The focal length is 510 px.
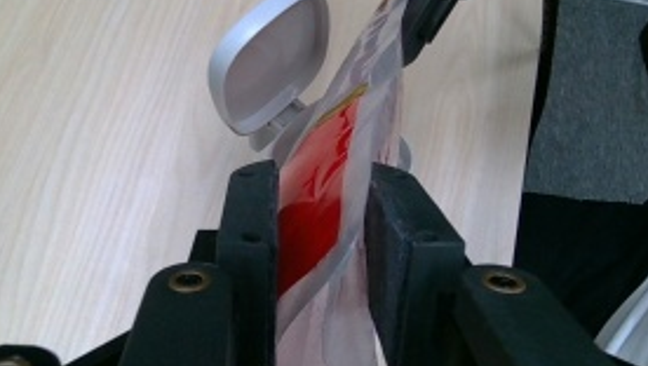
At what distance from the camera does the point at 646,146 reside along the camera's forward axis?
1.103 meters

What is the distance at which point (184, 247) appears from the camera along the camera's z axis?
1.230ft

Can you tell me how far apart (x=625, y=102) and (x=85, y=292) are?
1.161 metres

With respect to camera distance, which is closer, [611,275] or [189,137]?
[189,137]

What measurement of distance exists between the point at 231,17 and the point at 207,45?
35 millimetres

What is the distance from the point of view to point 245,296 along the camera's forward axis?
83mm

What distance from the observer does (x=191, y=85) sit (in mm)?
426

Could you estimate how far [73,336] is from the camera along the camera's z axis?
0.347 meters

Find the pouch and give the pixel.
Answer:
(322, 177)

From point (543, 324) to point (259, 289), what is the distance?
1.66 inches

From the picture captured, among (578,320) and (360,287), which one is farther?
(578,320)

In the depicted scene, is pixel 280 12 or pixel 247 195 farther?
pixel 280 12

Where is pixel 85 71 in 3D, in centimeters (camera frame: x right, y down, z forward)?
(-20.5, -9.6, 42.8)

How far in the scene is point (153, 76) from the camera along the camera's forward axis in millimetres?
428

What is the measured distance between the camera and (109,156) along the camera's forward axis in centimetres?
40.0

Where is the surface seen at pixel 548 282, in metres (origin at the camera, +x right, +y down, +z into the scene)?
(0.188, 0.085, 0.441)

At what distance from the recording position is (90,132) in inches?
16.00
